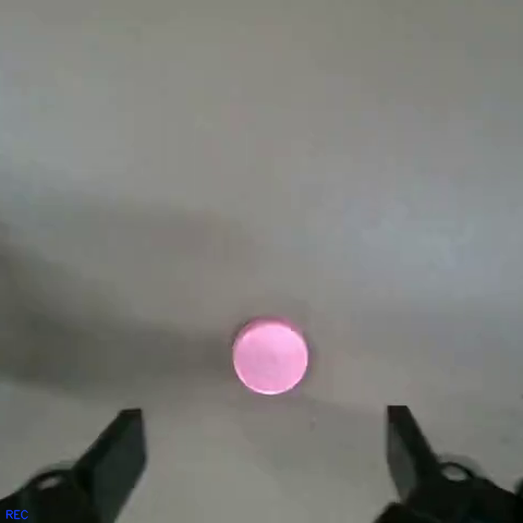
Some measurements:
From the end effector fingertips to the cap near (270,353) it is 0.074 m.
